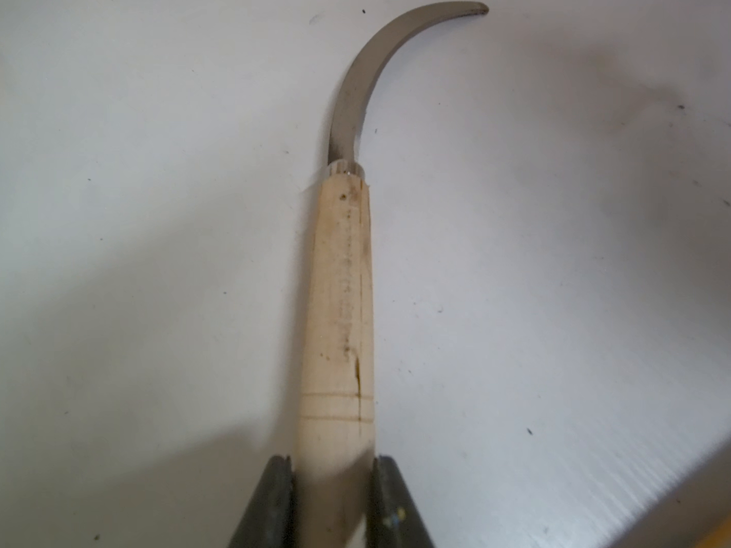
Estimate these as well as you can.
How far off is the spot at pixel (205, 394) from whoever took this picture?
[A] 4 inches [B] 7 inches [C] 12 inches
[A]
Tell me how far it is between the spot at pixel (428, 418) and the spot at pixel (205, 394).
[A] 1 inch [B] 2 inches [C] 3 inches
[C]
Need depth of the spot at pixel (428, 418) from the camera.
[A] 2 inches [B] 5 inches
[B]
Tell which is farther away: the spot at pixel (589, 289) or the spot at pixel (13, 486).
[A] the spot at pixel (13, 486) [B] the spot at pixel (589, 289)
[B]
